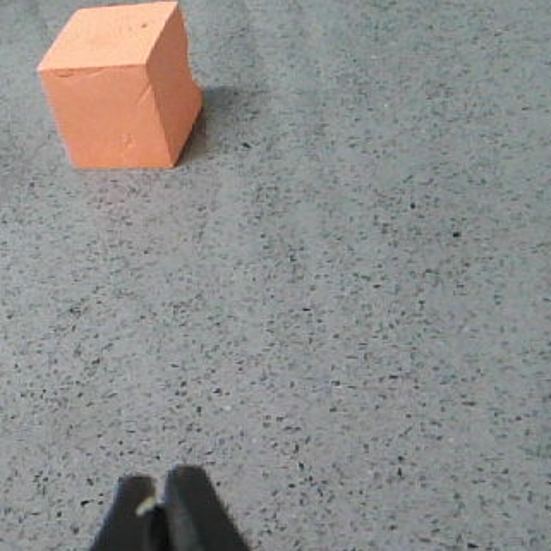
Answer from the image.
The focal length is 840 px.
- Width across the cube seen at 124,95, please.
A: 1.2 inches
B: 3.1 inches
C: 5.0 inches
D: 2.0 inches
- B: 3.1 inches
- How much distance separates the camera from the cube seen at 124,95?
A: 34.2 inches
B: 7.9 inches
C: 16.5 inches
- C: 16.5 inches
